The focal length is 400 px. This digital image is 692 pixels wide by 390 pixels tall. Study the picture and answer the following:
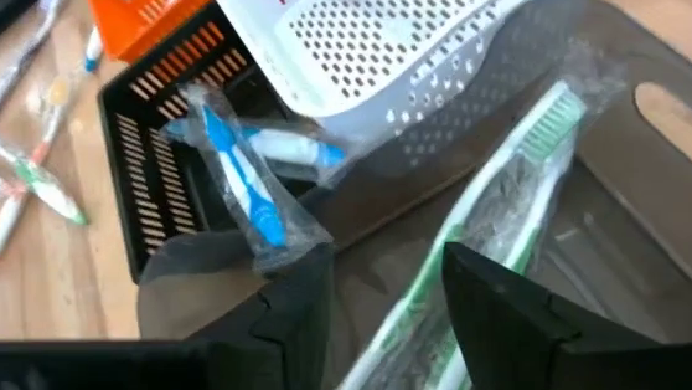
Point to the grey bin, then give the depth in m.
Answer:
[681,213], 0.142 m

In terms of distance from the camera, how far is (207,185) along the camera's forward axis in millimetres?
270

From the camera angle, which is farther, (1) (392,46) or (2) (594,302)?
(1) (392,46)

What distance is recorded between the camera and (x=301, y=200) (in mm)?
163

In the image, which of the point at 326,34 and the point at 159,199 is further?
the point at 326,34

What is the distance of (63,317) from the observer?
28.3 centimetres

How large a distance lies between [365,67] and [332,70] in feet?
0.074

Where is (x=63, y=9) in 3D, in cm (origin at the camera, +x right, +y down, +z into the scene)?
(-33.0, -21.7, 46.2)

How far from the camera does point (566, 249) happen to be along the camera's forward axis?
0.175 metres

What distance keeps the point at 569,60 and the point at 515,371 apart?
11.1 centimetres

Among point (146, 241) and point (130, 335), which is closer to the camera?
point (146, 241)

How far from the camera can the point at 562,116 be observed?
5.64 inches

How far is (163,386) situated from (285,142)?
15.2 centimetres

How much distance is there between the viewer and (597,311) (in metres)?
0.162

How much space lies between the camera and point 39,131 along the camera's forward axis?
15.27 inches

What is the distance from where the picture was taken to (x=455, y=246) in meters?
0.101

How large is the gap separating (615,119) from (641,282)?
6.8 cm

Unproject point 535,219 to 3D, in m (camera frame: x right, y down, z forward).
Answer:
(0.070, 0.009, 0.147)
